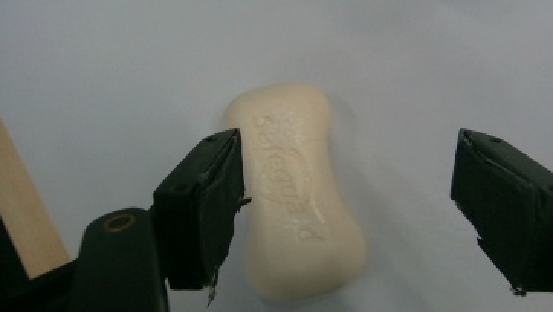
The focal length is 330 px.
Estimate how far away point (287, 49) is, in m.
0.186
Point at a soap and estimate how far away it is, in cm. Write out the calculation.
Pixel: (301, 193)
Endpoints: (272, 87), (313, 294)
Span in the image = √((313 − 272)² + (294 − 87)²) = 211 px
Physical span ≈ 8.8 cm
Distance from the camera = focal length × physical span / span in the image = 330 × 8.8 / 211 = 13.8 cm
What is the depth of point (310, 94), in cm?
15.0
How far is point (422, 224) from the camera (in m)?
0.160
